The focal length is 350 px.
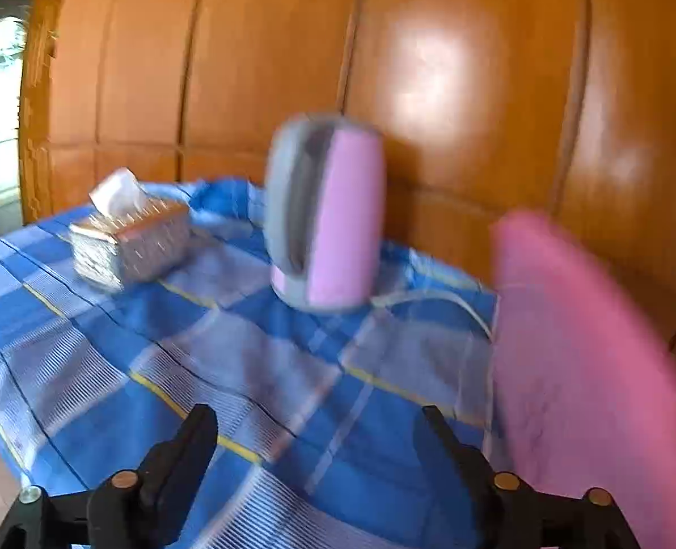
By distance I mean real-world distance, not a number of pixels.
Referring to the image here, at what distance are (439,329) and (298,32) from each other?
1.897 feet

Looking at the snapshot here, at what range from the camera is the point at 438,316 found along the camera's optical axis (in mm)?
497

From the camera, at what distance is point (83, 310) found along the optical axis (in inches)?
14.41

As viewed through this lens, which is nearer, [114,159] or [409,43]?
[409,43]

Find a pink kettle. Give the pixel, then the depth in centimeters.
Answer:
[326,213], 39.6 centimeters

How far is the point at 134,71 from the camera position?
67.9 cm

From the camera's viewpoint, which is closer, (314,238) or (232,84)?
(314,238)

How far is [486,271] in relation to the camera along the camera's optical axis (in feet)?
1.908

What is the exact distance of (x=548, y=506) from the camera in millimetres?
61

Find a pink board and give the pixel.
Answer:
(584,392)

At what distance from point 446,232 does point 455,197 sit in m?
0.063

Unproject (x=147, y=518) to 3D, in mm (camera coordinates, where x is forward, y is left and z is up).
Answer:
(54, 42, -53)

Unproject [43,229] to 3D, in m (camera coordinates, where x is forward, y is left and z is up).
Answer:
(0.585, 0.669, 0.129)

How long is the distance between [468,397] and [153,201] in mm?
518

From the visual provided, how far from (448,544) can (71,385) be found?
36.1 cm

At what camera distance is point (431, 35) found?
47.3 cm

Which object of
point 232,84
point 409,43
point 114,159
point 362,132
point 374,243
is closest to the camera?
point 362,132

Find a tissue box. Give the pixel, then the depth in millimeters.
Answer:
(129, 250), 402 millimeters

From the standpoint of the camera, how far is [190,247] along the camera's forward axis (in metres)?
0.557

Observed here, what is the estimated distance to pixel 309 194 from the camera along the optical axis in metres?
0.387
